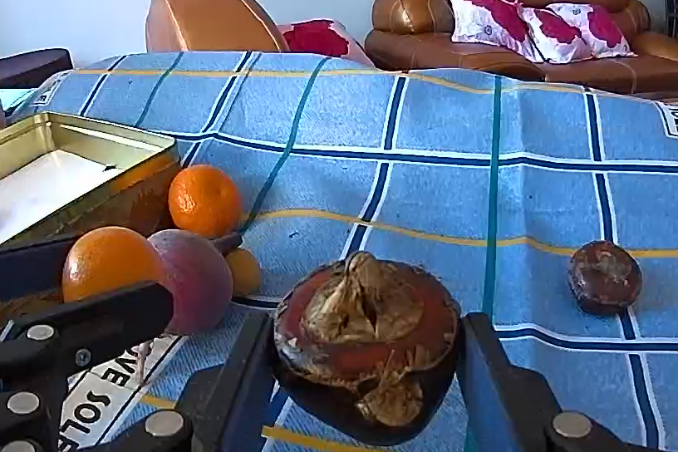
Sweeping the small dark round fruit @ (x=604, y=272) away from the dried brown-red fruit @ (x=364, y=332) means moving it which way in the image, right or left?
Right.

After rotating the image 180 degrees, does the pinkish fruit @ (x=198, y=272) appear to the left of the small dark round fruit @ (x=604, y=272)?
No.

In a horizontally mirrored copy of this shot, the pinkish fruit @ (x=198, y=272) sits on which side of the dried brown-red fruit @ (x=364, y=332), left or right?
Right.

